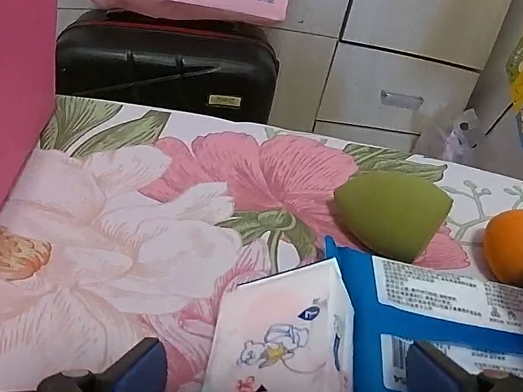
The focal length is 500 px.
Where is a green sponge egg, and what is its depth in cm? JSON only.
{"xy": [395, 213], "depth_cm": 21.2}
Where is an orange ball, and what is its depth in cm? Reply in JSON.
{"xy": [520, 234], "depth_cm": 22.2}
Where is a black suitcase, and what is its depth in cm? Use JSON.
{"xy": [200, 66], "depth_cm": 67.2}
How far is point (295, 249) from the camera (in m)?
0.218
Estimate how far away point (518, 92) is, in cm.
72.3
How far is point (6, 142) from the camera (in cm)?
18.3
